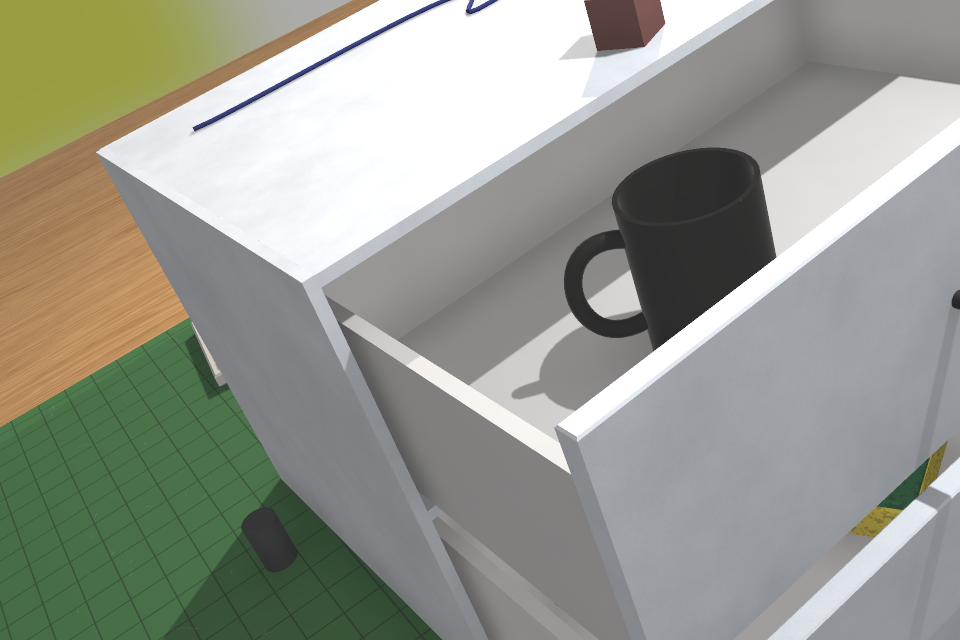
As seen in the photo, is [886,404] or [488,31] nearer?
[886,404]

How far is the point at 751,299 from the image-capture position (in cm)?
36.9

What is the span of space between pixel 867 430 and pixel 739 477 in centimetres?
7.5

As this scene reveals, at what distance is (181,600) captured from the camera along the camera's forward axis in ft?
2.58

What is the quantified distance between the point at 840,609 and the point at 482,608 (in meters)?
0.22

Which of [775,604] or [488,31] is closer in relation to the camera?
[775,604]

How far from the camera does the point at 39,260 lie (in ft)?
12.17

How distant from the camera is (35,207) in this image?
4.18m

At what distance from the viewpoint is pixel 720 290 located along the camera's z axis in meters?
0.53

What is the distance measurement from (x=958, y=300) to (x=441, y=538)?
0.29 m

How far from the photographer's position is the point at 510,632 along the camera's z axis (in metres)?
0.57

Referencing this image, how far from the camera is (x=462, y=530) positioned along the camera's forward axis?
0.74 m

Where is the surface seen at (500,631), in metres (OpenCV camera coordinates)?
(0.011, 0.173, 0.590)

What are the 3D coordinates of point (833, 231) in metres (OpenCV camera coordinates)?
(0.129, -0.032, 0.387)

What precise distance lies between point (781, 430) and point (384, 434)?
19.7 centimetres

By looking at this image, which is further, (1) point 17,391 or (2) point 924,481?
(1) point 17,391

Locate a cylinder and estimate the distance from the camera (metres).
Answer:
[269,539], 0.764 metres

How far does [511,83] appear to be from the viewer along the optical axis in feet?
1.89
